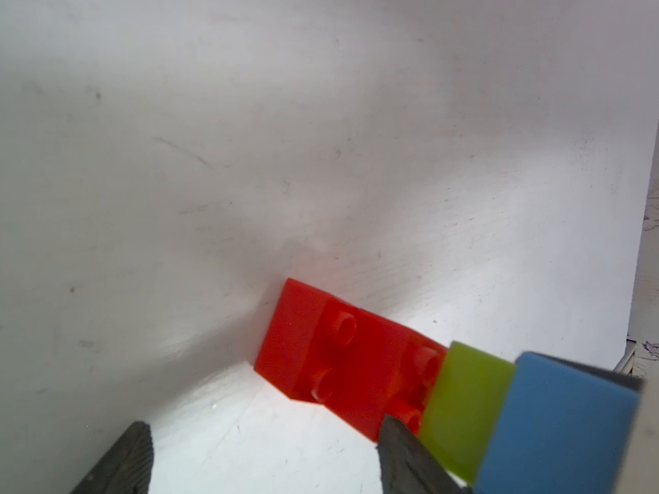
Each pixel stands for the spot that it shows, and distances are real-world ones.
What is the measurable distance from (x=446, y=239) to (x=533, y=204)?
0.331 feet

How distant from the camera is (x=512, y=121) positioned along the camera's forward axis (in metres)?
0.21

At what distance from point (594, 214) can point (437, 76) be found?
265 mm

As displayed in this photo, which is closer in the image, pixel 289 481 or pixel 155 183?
pixel 155 183

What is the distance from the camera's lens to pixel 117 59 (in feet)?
0.23

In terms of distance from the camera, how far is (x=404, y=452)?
0.08m

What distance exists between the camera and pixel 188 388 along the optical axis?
95mm

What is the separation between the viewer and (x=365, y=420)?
10.1 cm

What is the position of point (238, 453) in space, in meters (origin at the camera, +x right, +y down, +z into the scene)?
(-0.031, 0.065, 0.111)

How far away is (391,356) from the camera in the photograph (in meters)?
0.10

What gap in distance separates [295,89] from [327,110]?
0.01 metres

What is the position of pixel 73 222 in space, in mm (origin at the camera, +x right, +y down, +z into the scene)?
(-59, -5, 69)

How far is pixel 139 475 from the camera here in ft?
0.26

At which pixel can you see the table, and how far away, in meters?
(48, 155), 0.064 meters

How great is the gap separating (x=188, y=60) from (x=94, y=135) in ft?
0.10

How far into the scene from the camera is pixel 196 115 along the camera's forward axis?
0.278 feet

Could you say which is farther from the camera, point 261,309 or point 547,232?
point 547,232

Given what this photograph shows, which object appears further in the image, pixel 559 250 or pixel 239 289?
pixel 559 250
